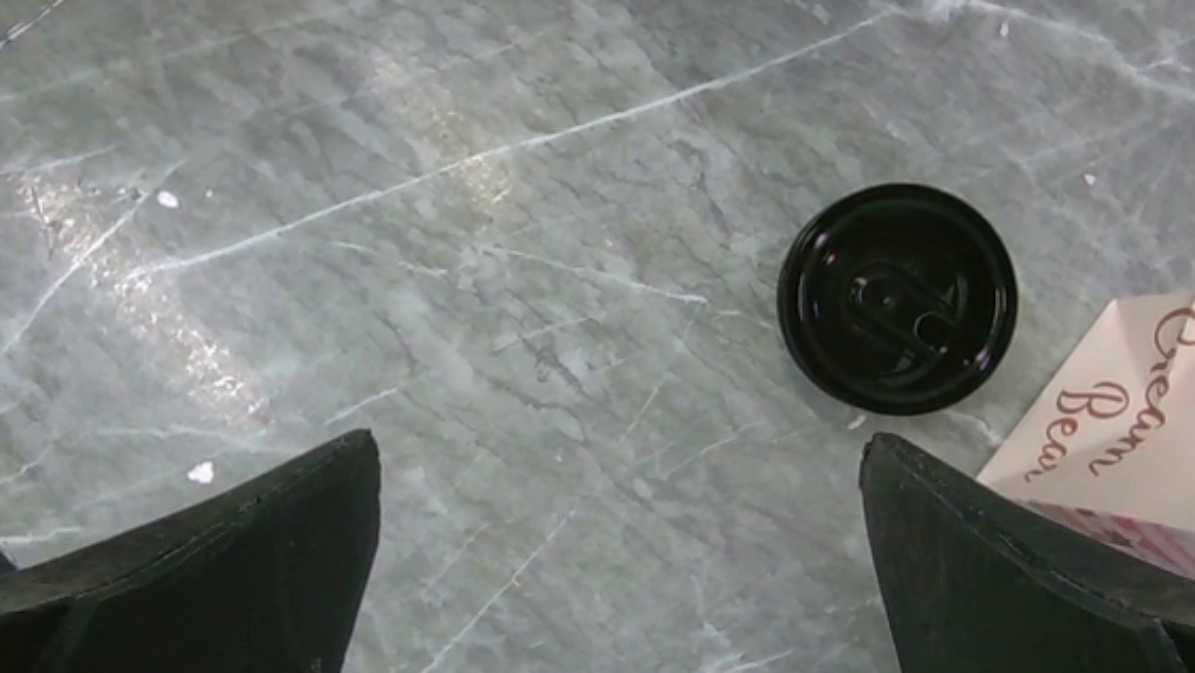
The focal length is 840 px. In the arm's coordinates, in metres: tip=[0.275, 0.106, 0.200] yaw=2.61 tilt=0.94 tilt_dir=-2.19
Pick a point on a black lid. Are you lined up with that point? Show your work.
Black lid: pixel (896, 291)
Where the gripper would land if lowered vertically: (583, 421)
Offset right in the picture ≈ 0.125 m
Offset up in the picture ≈ 0.053 m
Picture right, in the arm's axes = (cos(yaw), sin(yaw)) = (cos(2.61), sin(2.61)) = (-0.862, 0.507)
Picture up, in the arm's axes = (-sin(yaw), cos(yaw)) = (-0.507, -0.862)
Move = offset right × picture right + offset up × picture up = 0.125 × (-0.862, 0.507) + 0.053 × (-0.507, -0.862) = (-0.135, 0.018) m
Goal = tip + move = (0.275, 0.106) + (-0.135, 0.018) = (0.140, 0.124) m
Length of the move = √((-0.135)² + 0.018²) = 0.136 m
Lined up (within 0.02 m)? 0.136 ≥ 0.02, so no
